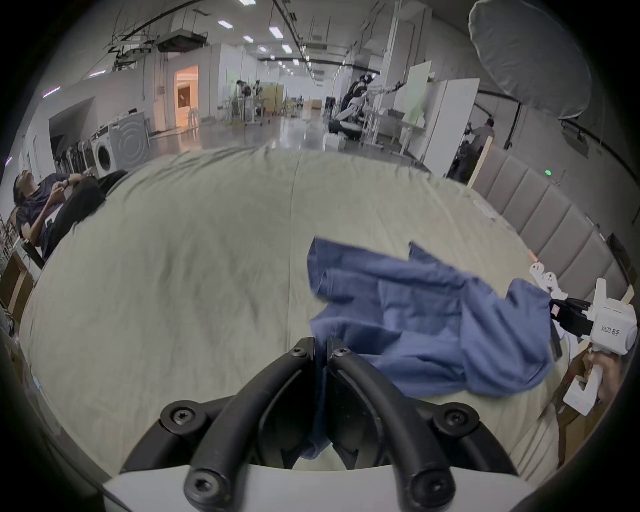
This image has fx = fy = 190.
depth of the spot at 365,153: 284.6 cm
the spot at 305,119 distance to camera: 514.3 cm
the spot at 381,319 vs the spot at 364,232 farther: The spot at 364,232
